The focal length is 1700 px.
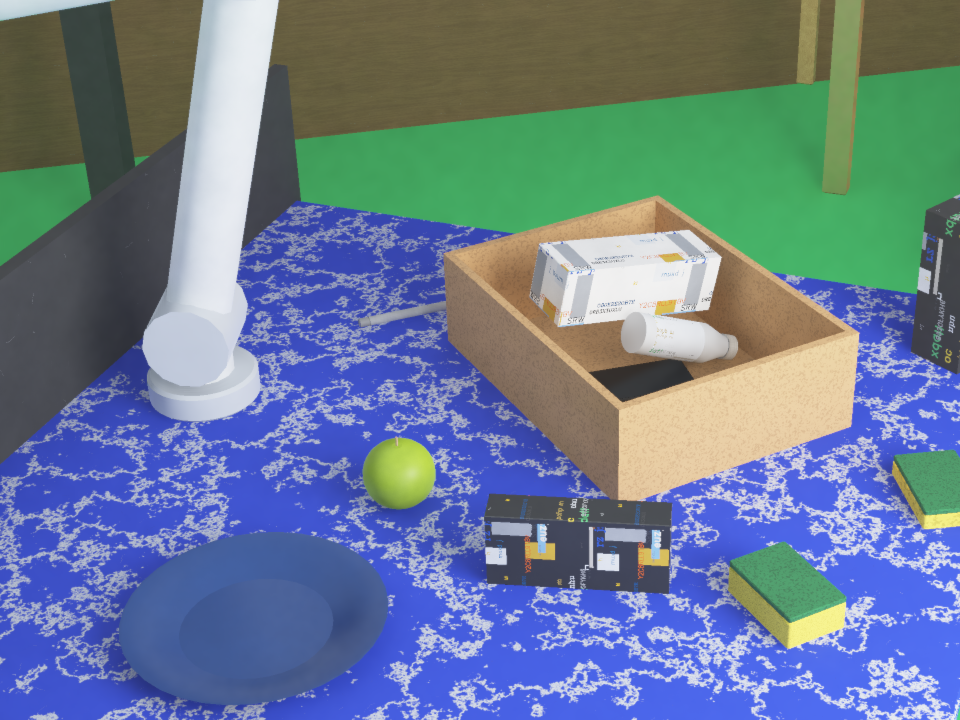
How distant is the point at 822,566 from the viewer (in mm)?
1670

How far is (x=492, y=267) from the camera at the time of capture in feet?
6.71

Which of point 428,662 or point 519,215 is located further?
point 519,215

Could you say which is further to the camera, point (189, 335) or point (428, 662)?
point (189, 335)

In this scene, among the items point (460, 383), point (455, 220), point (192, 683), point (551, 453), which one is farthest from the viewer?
point (455, 220)

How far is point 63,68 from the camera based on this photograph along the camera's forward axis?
4080 mm

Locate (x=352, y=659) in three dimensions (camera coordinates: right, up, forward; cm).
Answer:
(-11.6, -27.3, 154.9)

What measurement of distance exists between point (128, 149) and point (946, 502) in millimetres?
2436

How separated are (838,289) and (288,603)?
87.5 cm

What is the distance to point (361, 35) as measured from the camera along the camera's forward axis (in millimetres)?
4180

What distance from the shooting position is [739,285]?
1.99 meters

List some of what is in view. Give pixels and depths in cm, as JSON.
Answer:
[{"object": "sponge", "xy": [786, 594], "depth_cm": 157.7}]

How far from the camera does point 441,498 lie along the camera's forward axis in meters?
1.79

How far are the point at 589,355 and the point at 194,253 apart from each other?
48.8cm

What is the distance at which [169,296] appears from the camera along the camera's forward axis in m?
1.90

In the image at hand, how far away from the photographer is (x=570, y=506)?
163.2 centimetres

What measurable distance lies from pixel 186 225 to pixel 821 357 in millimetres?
698

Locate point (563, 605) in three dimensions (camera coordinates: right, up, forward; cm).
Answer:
(8.0, -23.6, 163.4)
